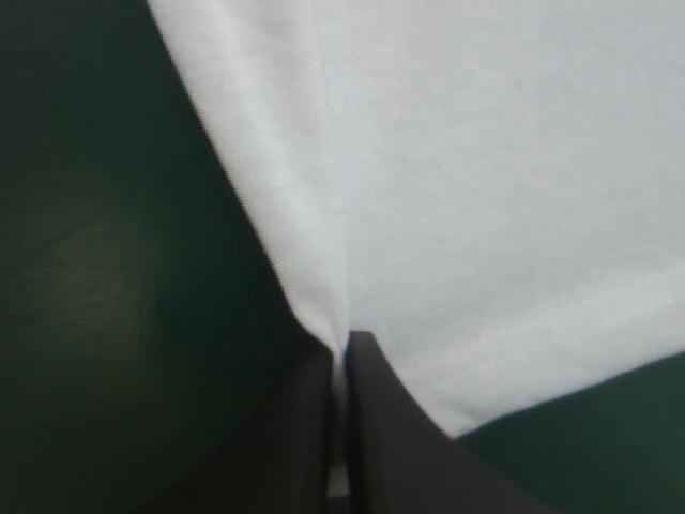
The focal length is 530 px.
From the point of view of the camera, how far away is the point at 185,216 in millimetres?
125

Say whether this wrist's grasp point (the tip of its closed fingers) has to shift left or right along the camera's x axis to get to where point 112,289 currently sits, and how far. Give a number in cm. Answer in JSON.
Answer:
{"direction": "left", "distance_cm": 5.5}

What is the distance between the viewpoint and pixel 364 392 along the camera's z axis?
0.291 ft

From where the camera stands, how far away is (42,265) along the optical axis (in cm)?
12.7

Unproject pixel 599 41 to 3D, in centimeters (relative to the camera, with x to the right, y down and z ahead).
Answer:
(6.0, -4.3, 12.2)

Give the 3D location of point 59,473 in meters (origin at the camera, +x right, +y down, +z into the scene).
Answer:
(-0.070, 0.061, 0.134)

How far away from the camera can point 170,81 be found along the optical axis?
0.396ft

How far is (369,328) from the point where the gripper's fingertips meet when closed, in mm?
12

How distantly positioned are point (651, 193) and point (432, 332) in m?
0.062

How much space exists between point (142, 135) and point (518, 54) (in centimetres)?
8.8

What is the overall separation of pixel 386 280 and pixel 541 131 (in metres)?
0.051

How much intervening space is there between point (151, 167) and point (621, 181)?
0.366 ft

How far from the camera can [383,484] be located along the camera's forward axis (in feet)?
0.208

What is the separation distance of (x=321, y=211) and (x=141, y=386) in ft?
0.206

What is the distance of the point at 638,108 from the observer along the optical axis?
0.126 metres

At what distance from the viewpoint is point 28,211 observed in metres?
0.125

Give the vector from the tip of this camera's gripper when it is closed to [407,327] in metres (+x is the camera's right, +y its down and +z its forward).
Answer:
(0.015, -0.008, 0.006)

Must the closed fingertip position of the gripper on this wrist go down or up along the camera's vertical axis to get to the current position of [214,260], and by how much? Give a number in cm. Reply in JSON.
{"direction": "up", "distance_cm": 2.4}

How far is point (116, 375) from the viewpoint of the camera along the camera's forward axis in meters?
0.131

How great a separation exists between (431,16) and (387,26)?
0.010 metres

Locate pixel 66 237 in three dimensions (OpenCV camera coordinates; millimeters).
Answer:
(-64, 2, 126)

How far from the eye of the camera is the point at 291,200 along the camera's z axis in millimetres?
120
